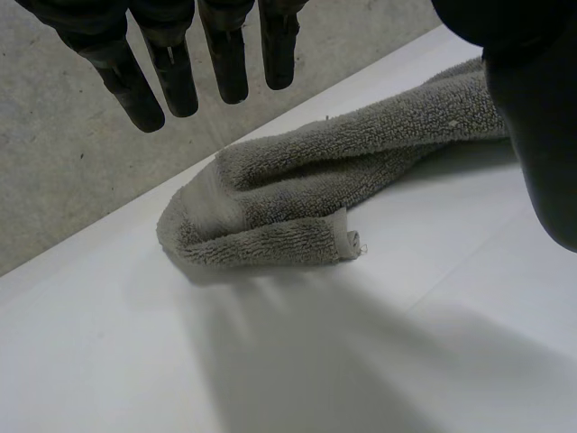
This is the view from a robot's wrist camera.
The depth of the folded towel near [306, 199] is 0.243 meters.
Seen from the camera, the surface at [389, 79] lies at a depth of 0.569 meters.
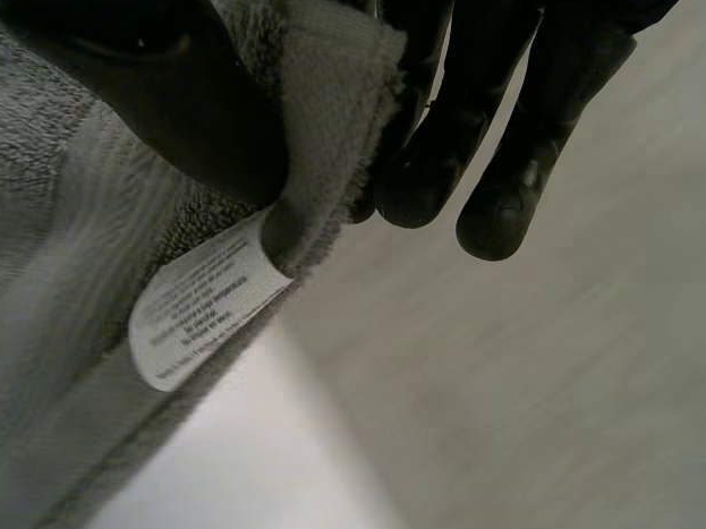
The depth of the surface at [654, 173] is 0.511 meters.
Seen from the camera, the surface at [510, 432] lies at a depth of 0.545 meters.
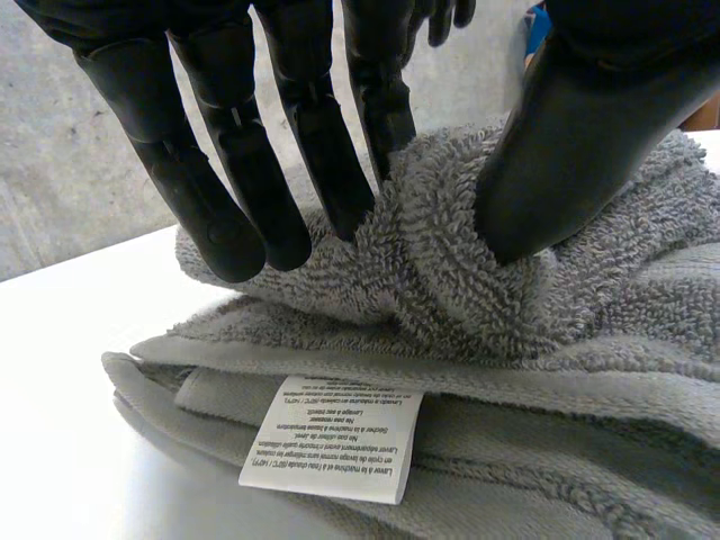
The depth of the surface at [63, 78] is 0.538 meters.
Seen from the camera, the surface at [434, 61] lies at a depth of 0.967 meters.
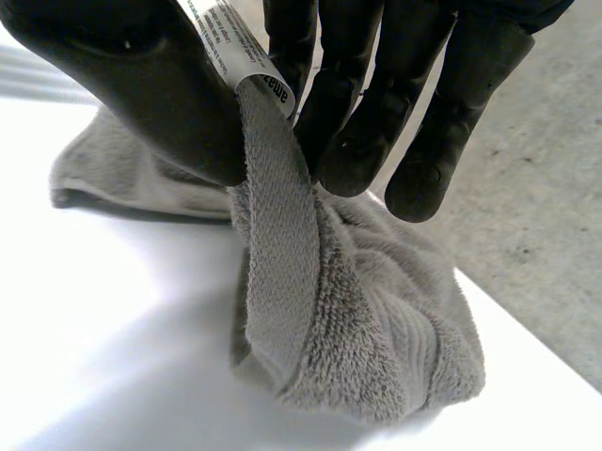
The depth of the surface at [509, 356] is 0.404 meters.
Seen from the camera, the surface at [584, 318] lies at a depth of 0.454 meters.
